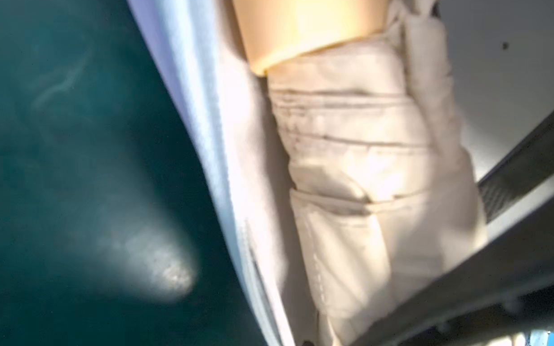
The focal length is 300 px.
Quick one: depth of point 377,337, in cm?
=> 6.9 cm.
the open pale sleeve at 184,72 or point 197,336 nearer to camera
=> The closer one is the open pale sleeve at 184,72.
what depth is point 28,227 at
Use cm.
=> That's 5.4 cm.
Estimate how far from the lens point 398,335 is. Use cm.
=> That's 6.4 cm.
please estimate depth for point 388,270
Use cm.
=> It's about 6.7 cm away.
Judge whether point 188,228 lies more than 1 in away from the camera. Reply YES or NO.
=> YES
